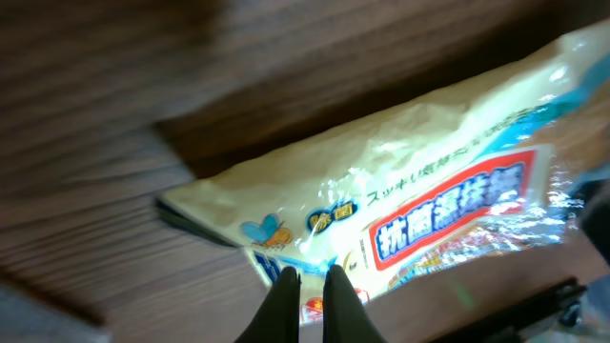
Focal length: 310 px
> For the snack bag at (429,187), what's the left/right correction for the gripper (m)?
Right: 0.055 metres
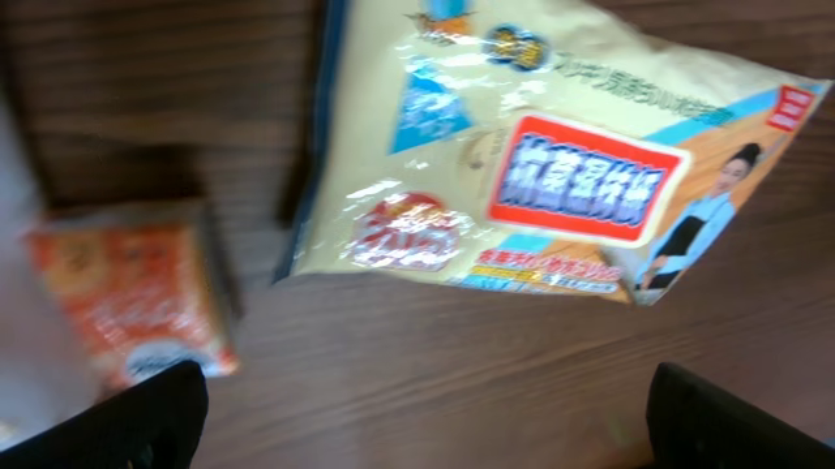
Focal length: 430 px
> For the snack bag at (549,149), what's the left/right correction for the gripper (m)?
Right: 0.050 metres
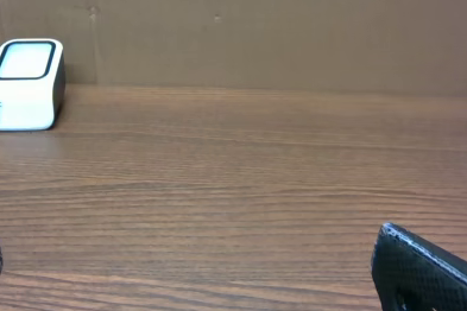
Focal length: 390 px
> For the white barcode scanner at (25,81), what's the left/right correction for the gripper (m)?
Left: 0.205 metres
